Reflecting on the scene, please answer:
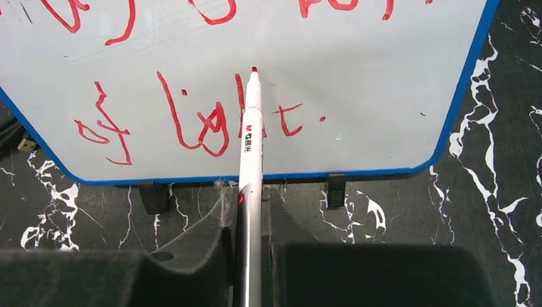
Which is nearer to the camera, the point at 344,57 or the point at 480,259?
the point at 344,57

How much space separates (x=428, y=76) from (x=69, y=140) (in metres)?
0.250

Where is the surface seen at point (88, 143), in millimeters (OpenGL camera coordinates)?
(-136, 8, -245)

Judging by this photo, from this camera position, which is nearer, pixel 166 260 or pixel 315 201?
pixel 166 260

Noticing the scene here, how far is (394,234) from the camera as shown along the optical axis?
27.1cm

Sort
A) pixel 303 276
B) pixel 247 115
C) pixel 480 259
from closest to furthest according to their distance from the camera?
pixel 303 276 < pixel 247 115 < pixel 480 259

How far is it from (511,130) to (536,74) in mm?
55

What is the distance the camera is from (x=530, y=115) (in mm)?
276

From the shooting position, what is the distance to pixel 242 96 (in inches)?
8.28

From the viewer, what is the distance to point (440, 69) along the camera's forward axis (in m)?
0.190

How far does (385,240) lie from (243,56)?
7.33 inches

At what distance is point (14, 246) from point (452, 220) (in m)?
0.389

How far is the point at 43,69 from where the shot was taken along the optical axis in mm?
201

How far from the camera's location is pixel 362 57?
18.7cm

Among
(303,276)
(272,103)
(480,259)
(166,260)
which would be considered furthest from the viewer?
(480,259)

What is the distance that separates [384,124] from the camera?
22.0 centimetres

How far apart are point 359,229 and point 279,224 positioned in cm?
19.5

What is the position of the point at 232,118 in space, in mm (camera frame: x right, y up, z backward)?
(-26, 23, -224)

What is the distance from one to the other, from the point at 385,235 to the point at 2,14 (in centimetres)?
29.4

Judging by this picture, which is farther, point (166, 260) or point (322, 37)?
point (322, 37)

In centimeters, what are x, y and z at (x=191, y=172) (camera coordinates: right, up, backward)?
(-6.3, -1.5, -26.1)

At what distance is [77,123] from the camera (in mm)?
231

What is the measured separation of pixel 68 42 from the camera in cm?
18.7
